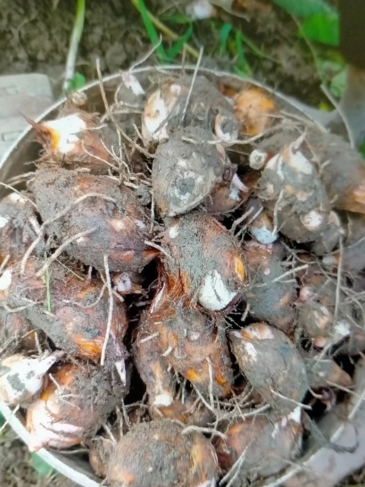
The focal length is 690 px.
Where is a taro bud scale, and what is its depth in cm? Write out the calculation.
Pixel: (95, 218)
Edges: (35, 173), (150, 260)
Size in the image = sqrt((150 - 35)**2 + (260 - 173)**2) = 144 px
True size ~ 9.1 cm
Distance = focal length * true size / size in the image = 690 * 9.1 / 144 = 43.6 cm
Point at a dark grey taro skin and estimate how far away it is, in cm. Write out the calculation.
Pixel: (186, 171)
Edges: (166, 216), (203, 129)
Size in the image = sqrt((203 - 166)**2 + (216 - 129)**2) = 95 px
True size ~ 5.8 cm
Distance = focal length * true size / size in the image = 690 * 5.8 / 95 = 42.1 cm
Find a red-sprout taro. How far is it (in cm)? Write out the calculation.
Pixel: (72, 406)
Edges: (29, 443), (109, 377)
Size in the image = sqrt((109 - 29)**2 + (443 - 377)**2) = 104 px
True size ~ 6.7 cm
Distance = focal length * true size / size in the image = 690 * 6.7 / 104 = 44.5 cm
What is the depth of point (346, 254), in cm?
48.6
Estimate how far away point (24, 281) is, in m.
0.442
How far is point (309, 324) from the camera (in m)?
0.465
